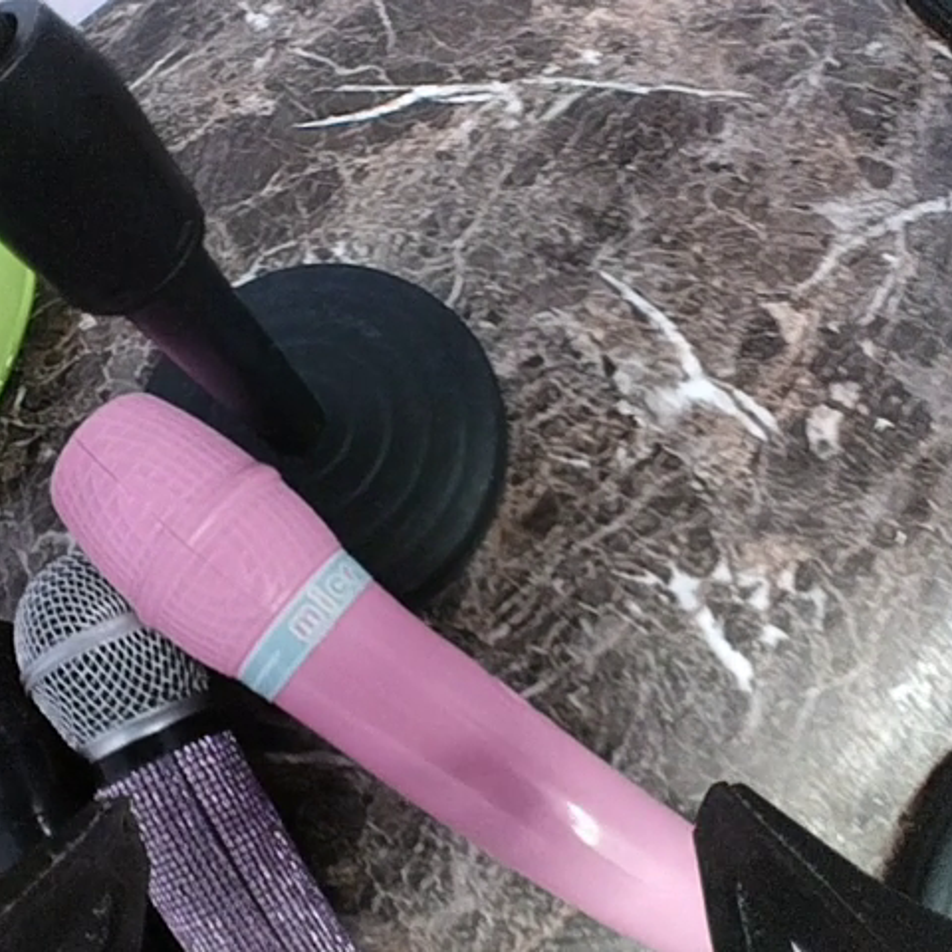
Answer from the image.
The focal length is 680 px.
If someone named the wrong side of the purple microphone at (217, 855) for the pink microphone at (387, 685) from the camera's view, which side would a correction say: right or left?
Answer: Right
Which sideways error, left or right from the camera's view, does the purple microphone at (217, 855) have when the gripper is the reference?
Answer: Left
